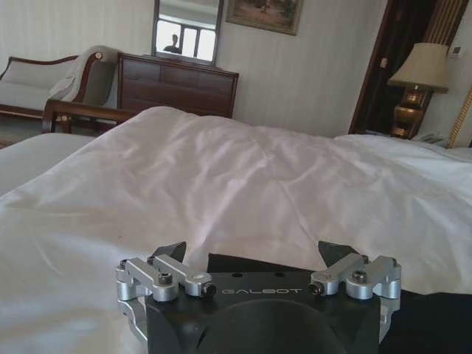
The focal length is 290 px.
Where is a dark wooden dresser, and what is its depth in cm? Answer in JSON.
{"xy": [202, 90], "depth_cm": 288.5}
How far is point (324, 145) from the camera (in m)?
1.35
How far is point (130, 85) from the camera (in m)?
2.80
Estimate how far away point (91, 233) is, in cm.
35.3
